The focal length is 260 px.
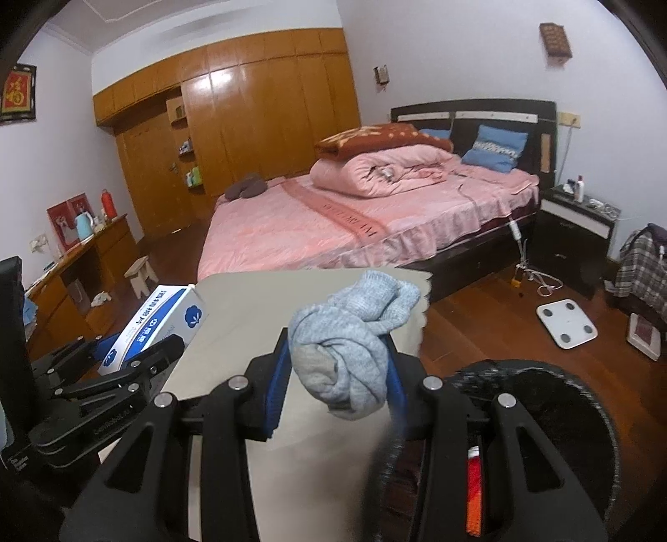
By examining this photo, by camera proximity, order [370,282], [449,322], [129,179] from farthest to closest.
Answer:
1. [129,179]
2. [449,322]
3. [370,282]

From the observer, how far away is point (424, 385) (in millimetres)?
75

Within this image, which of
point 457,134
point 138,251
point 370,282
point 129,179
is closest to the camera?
point 370,282

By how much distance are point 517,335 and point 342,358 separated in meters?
1.120

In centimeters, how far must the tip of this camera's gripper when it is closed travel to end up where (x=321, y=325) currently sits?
3.8

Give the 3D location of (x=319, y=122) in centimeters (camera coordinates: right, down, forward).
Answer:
(-20.7, -203.6, 300.9)

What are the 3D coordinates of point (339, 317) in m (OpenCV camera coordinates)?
(0.002, 0.017, 0.096)

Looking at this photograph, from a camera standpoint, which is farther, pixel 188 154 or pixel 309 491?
pixel 188 154

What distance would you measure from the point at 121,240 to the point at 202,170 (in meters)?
1.421

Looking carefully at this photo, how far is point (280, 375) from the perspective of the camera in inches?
3.39

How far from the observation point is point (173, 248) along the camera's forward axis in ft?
8.942

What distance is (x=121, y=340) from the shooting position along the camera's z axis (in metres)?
0.145

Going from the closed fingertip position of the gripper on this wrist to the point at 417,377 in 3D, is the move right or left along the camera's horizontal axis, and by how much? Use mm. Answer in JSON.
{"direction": "right", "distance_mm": 29}

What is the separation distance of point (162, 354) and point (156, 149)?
4.044 meters

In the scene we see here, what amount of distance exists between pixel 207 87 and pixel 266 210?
8.086 ft

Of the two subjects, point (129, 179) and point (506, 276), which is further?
point (129, 179)

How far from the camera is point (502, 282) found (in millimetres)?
1169

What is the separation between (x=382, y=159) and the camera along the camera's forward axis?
1154 millimetres

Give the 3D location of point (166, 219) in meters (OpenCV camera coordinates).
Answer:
(-2.565, -0.834, 3.234)

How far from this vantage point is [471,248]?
1.096 m

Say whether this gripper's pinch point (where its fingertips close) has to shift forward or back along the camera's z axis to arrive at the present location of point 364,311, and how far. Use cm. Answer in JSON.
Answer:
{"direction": "back", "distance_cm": 2.6}

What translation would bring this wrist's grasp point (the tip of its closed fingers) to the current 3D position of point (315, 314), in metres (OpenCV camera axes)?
(-0.009, -0.020, -0.027)

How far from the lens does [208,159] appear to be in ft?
8.922

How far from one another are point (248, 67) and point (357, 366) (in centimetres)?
362.4

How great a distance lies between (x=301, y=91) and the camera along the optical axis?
8.922ft

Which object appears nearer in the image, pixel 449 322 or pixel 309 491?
pixel 309 491

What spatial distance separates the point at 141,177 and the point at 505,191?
168.63 inches
